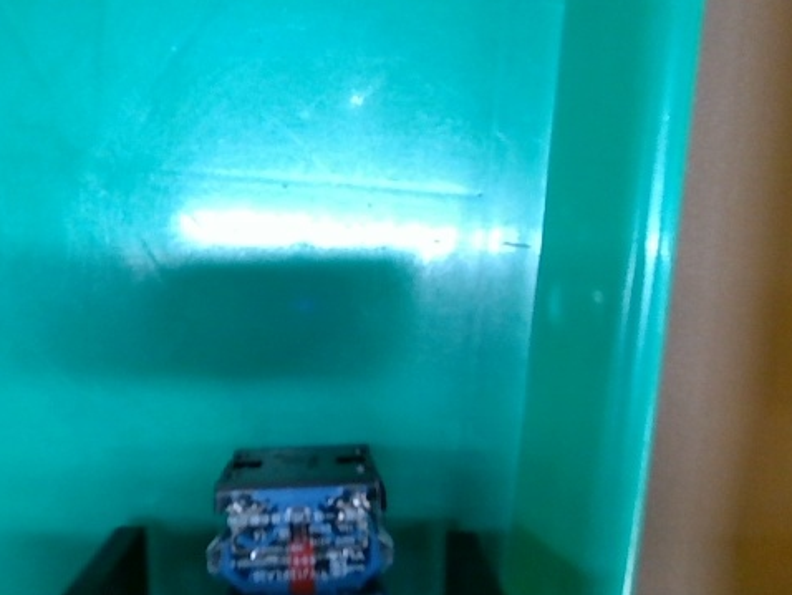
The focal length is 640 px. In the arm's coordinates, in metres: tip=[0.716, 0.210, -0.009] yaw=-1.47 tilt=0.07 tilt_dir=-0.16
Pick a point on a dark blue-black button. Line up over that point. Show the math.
Dark blue-black button: pixel (297, 562)
Going straight down, the gripper lands at: (301, 557)
Error right in the picture ≈ 0.000 m
Error up in the picture ≈ 0.014 m
Picture right, in the arm's axes = (cos(yaw), sin(yaw)) = (cos(-1.47), sin(-1.47)) = (0.101, -0.995)
Picture up, in the arm's axes = (-sin(yaw), cos(yaw)) = (0.995, 0.101)
Move = error right * picture right + error up * picture up = 0.000 * (0.101, -0.995) + 0.014 * (0.995, 0.101) = (0.014, 0.001) m
Goal = tip + move = (0.716, 0.210) + (0.014, 0.001) = (0.730, 0.211) m
Distance to move = sqrt(0.014^2 + 0.001^2) = 0.014 m
Lined up before moving (within 0.02 m)? 0.014 < 0.02, so yes
